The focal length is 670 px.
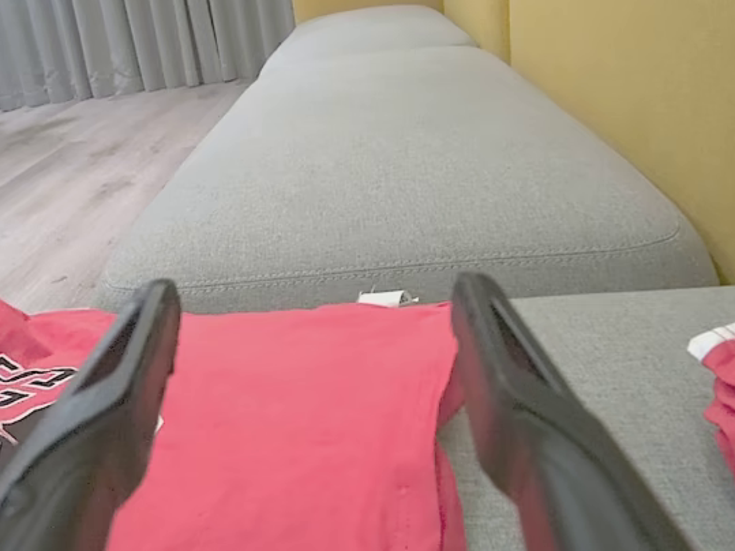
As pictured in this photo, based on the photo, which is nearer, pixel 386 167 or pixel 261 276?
pixel 261 276

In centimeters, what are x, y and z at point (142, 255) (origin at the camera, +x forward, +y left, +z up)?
(60.6, 20.7, 1.8)

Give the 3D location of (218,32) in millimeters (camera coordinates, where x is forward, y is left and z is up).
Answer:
(3402, 772, 1268)

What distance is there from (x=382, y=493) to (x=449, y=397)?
2.45 inches

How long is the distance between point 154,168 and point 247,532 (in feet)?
6.663

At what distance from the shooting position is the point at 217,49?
11.283 ft

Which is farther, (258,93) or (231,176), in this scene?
(258,93)

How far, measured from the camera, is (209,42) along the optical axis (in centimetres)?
342.0

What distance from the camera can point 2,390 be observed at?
1.172ft

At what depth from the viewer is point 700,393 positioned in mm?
314

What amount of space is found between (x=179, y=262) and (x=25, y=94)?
3507 millimetres

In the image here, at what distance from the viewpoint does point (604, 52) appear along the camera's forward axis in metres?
0.862

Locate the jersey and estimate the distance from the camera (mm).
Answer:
(278, 464), 284 mm

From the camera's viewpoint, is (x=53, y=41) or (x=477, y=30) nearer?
(x=477, y=30)

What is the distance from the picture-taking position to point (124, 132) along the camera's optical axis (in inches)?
103.66

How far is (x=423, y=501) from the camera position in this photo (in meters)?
0.250

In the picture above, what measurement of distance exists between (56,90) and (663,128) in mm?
3542

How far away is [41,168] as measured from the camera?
228.6 cm
